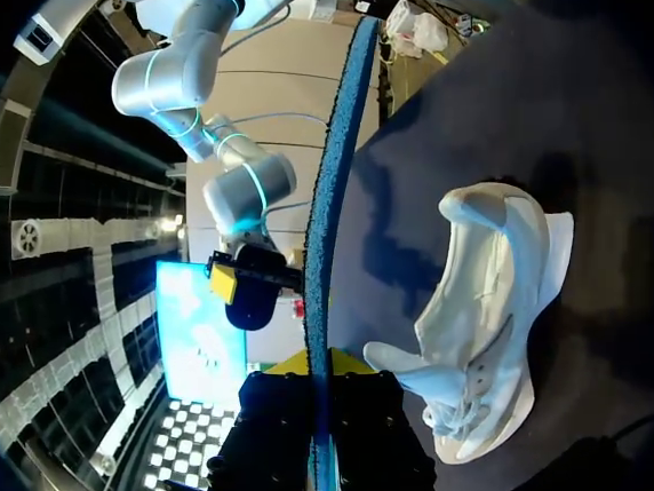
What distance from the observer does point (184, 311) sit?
4.511ft

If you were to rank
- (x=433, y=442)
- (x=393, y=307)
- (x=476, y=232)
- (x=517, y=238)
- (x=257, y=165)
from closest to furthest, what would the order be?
(x=517, y=238) < (x=476, y=232) < (x=433, y=442) < (x=257, y=165) < (x=393, y=307)

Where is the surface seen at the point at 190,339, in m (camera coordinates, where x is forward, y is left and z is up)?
(1.369, 0.931, -0.631)

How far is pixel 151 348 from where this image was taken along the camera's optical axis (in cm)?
437.8

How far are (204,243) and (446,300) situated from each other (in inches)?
89.99

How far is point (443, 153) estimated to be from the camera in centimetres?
32.0

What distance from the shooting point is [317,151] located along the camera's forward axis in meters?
2.135

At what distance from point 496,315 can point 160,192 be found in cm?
655.6

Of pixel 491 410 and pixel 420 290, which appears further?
pixel 420 290

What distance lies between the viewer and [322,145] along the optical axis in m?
2.133

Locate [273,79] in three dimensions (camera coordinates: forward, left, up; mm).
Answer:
(1934, 509, 1640)

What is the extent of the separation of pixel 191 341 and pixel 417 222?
5.281 ft

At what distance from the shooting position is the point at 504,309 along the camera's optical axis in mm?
120

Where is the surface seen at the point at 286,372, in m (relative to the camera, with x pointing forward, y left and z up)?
(0.085, 0.016, -0.050)

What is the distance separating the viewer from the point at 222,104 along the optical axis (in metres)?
1.863

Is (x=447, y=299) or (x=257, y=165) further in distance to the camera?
(x=257, y=165)

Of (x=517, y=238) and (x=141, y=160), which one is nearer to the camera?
(x=517, y=238)

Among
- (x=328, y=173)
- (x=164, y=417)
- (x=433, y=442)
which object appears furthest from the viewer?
(x=164, y=417)

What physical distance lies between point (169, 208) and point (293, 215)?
193.73 inches

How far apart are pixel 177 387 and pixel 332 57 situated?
10.867ft

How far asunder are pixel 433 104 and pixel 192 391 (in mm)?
2000

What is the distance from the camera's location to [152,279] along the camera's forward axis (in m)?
4.742

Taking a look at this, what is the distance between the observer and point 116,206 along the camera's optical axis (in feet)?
10.864
